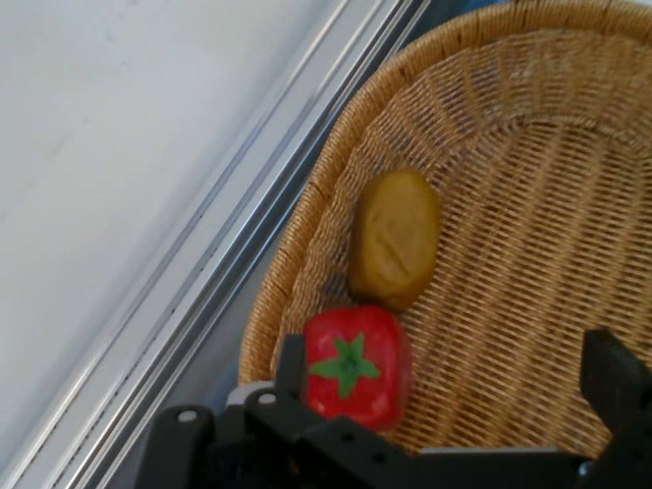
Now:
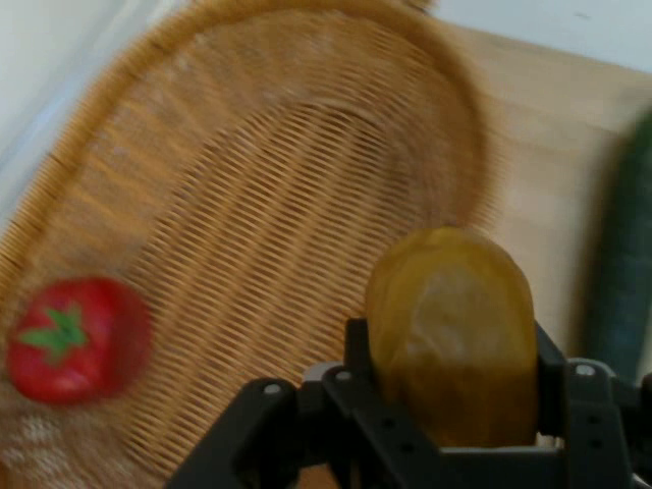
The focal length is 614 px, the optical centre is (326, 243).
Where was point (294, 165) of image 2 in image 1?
[538, 186]
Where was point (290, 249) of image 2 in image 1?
[546, 273]
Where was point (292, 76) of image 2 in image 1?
[529, 96]
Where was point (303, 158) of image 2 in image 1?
[546, 178]
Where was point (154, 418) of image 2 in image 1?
[421, 445]
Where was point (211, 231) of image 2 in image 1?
[454, 256]
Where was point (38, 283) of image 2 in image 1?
[297, 312]
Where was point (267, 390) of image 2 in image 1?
on the gripper
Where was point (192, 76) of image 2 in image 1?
[428, 101]
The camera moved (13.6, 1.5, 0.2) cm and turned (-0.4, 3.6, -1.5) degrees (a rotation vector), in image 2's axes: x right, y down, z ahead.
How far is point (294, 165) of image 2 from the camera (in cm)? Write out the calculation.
Match in image 1: (538, 186)
Lens distortion: small
Corrected for the turn = (538, 186) rotated by (0.4, -3.6, 1.5) degrees = (497, 188)
Disparity in x = 497 - 294 = 203 px
Pixels from centre = 497 - 326 = 171 px
Depth = (focal length * move right - pixels from centre * move ahead) / disparity = (614 * 13.6 - 171 * 0.2) / 203 = (8350.4 - 34.2) / 203 = 8316.2 / 203 = 41.0 cm
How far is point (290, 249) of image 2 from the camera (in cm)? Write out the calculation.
Match in image 1: (546, 273)
Lens distortion: small
Corrected for the turn = (546, 273) rotated by (0.4, -3.6, 1.5) degrees = (503, 273)
Disparity in x = 503 - 290 = 213 px
Pixels from centre = 503 - 326 = 177 px
Depth = (focal length * move right - pixels from centre * move ahead) / disparity = (614 * 13.6 - 177 * 0.2) / 213 = (8350.4 - 35.4) / 213 = 8315 / 213 = 39.0 cm
